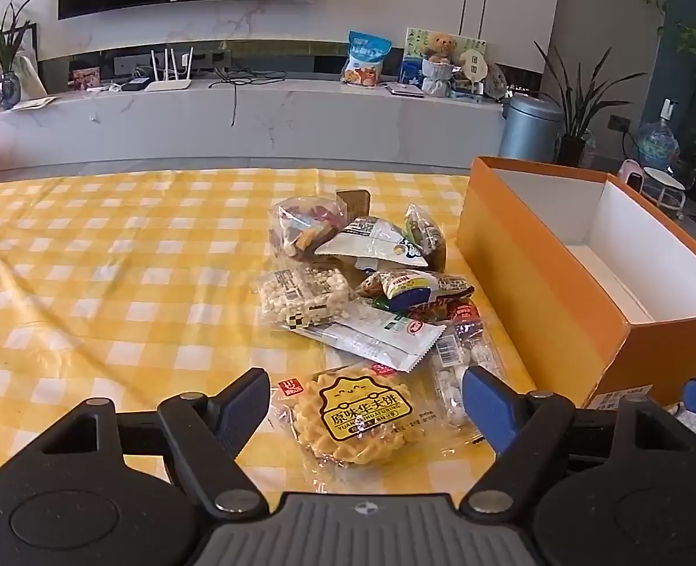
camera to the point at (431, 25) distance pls 1655 millimeters.
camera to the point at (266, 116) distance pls 1615 millimeters.
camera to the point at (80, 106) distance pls 1464 millimeters.
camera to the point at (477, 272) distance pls 455 millimeters.
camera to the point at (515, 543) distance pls 50 millimeters.
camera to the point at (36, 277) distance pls 386 millimeters.
